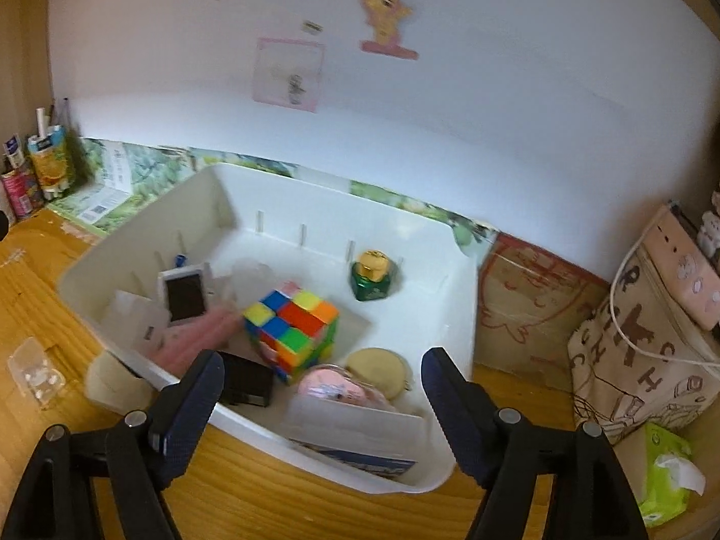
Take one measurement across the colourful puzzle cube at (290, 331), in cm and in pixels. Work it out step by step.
True size ≈ 6.9 cm
Endpoints: (260, 352), (331, 304)
Size in pixels = √((331 - 260)² + (352 - 304)²) = 86 px
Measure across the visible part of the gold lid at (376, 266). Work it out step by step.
True size ≈ 3.2 cm
Endpoints: (359, 258), (387, 272)
Size in pixels = √((387 - 359)² + (272 - 258)²) = 31 px
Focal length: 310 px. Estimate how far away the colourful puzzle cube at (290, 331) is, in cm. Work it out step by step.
Depth = focal length · true size / size in pixels = 310 · 6.9 / 86 = 24.9 cm
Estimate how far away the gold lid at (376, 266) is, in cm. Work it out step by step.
Depth = focal length · true size / size in pixels = 310 · 3.2 / 31 = 32.0 cm
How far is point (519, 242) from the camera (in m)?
0.277
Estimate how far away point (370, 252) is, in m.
0.320
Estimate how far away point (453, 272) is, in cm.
31.2
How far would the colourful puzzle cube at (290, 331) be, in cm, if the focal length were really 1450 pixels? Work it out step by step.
Depth = focal length · true size / size in pixels = 1450 · 6.9 / 86 = 116.3 cm
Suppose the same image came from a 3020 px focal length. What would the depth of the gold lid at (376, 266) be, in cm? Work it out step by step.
Depth = focal length · true size / size in pixels = 3020 · 3.2 / 31 = 311.7 cm
